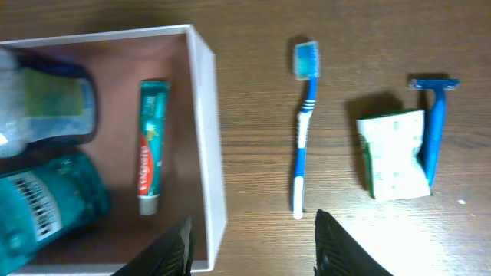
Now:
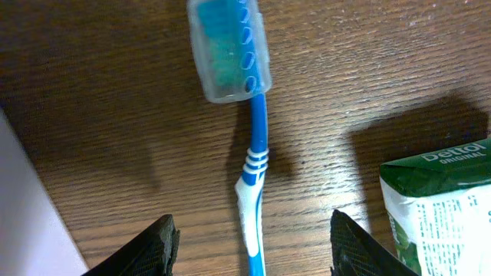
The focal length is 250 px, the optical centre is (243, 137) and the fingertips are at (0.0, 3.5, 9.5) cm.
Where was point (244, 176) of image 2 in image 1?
[302, 109]
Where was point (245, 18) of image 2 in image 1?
[313, 52]
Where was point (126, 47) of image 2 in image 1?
[266, 58]
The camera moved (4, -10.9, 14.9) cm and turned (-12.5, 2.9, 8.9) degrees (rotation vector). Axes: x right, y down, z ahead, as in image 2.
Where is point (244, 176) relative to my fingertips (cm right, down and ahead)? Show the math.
In image 1: (302, 109)
Lens distortion: small
With the camera's turn undone = (302, 109) rotated by (12.5, -2.9, -8.9) degrees = (282, 44)
Disparity in y = 44 - 176 = -132 px
Pixels from centre = 44 - 137 = -93 px
Depth = (focal length * move down - pixels from centre * move ahead) / disparity = (250 * (-10.9) - (-93) * 14.9) / (-132) = (-2725 - (-1385.7)) / (-132) = -1339.3 / (-132) = 10.1 cm
Right of the camera = (x - centre x) * depth / focal length = (244 - 243) * 10.1 / 250 = 0.0 cm
Down from the camera = (y - centre y) * depth / focal length = (176 - 137) * 10.1 / 250 = 1.6 cm
From the fingertips = (right, down, depth) - fingertips = (0.0, 1.6, 10.1) - (0.0, 3.5, 9.5) = (0.0, -1.9, 0.6) cm
Would the fingertips close on that exact spot? maybe
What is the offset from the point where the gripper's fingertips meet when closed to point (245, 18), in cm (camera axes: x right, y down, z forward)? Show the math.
In image 1: (313, 52)
Lens distortion: small
With the camera's turn undone = (313, 52) rotated by (12.5, -2.9, -8.9) degrees = (287, -23)
Disparity in x = 287 - 245 = 42 px
Pixels from centre = 287 - 243 = 44 px
Depth = (focal length * move right - pixels from centre * move ahead) / disparity = (250 * 4 - 44 * 14.9) / 42 = (1000 - 655.6) / 42 = 344.4 / 42 = 8.2 cm
Right of the camera = (x - centre x) * depth / focal length = (245 - 243) * 8.2 / 250 = 0.1 cm
Down from the camera = (y - centre y) * depth / focal length = (18 - 137) * 8.2 / 250 = -3.9 cm
From the fingertips = (right, down, depth) - fingertips = (0.1, -3.9, 8.2) - (0.0, 3.5, 9.5) = (0.1, -7.4, -1.3) cm
Would the fingertips close on that exact spot? no
